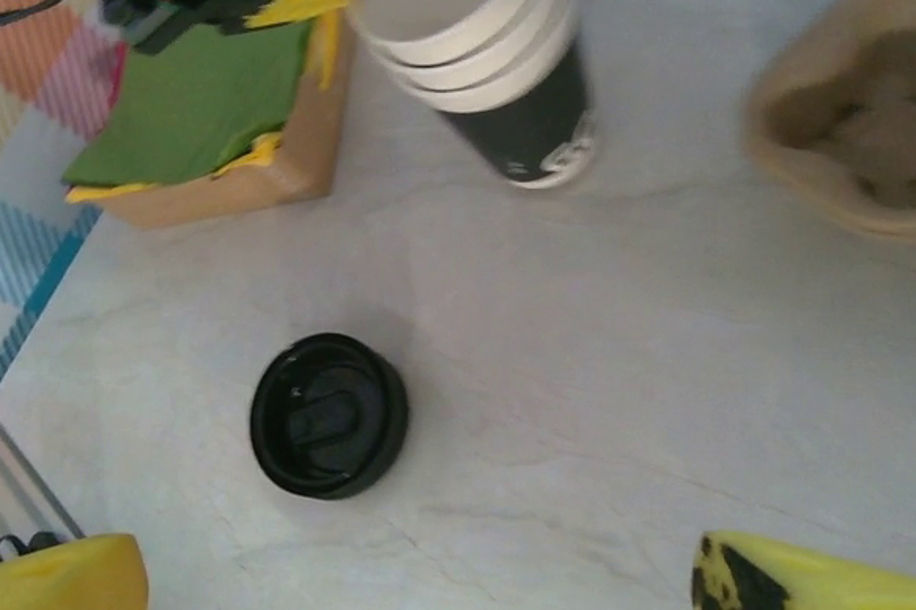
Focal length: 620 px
(1) To slide the black lid at 329,417 toward the paper cups at 501,63, which way do I push it, left or right, from the camera's view?
1. left 2. right
Solution: 2
(2) With y pointing up, when moving the mouse from the paper cups at 501,63 to the black lid at 329,417, is the vertical offset negative or positive?
1. negative 2. positive
Solution: 1
(3) To guard the paper cups at 501,63 against a sideways collision with the black lid at 329,417, on which side of the paper cups at 501,63 should a bumper go, right or left?
1. right 2. left
Solution: 2
